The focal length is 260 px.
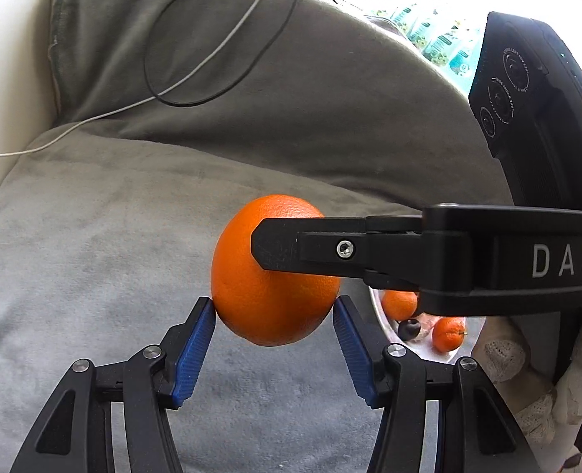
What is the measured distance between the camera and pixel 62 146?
0.18 meters

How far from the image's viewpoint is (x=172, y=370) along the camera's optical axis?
65 millimetres

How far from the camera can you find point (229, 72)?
8.49 inches

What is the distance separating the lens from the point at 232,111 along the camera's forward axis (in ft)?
0.80

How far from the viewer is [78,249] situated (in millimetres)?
156

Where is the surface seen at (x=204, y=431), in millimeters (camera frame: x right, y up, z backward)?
(-58, -138, -135)

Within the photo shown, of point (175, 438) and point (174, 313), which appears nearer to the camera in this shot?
point (175, 438)

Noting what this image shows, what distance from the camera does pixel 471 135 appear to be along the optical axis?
27.7 centimetres

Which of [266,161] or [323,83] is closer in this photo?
[323,83]

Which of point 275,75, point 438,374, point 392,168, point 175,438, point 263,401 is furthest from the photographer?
point 392,168

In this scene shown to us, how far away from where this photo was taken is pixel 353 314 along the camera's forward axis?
10.3 cm

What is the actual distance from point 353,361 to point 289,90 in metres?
0.24

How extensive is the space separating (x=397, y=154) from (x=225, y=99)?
0.23 m

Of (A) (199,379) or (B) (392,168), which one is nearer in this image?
(A) (199,379)

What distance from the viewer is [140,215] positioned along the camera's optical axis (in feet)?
0.64

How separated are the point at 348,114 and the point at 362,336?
0.817 feet

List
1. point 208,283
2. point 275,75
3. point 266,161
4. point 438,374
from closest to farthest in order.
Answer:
point 438,374 < point 208,283 < point 275,75 < point 266,161

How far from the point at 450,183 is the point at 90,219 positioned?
1.594 ft

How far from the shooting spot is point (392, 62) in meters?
0.20

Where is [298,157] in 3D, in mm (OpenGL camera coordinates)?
(11, 103, -323)

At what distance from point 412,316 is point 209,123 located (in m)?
0.30

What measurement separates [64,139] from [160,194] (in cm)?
15.0

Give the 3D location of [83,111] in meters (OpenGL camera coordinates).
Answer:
(-0.247, 0.151, -0.205)
